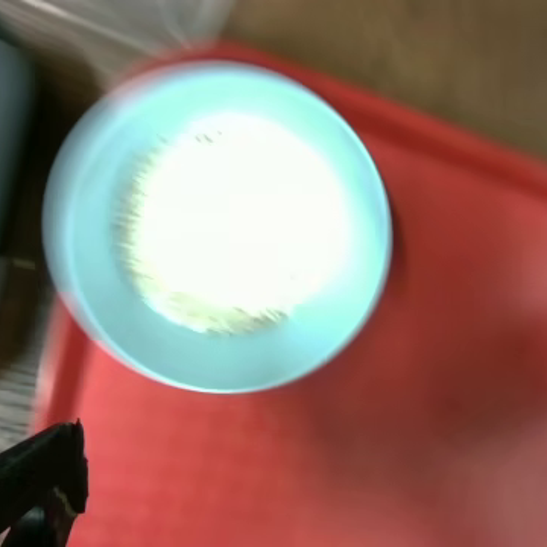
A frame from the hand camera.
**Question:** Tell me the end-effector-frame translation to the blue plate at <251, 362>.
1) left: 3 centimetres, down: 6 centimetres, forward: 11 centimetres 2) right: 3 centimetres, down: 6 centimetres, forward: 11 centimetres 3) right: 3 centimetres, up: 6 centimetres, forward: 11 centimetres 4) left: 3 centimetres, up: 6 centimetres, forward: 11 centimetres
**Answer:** 1

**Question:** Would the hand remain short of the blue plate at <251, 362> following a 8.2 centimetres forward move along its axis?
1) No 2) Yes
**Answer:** 2

